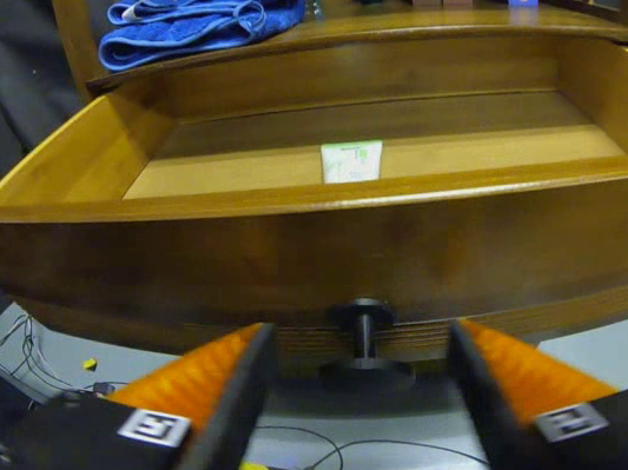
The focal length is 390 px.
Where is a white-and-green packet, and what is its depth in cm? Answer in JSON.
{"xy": [351, 160], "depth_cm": 31.2}
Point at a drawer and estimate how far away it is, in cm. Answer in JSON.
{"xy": [377, 239], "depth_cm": 11.6}
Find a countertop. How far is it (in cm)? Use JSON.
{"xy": [424, 24], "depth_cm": 29.3}
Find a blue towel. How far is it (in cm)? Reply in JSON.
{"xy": [194, 21], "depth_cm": 28.3}
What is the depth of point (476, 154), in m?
0.321
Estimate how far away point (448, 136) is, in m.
0.358
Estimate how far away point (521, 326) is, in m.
0.143
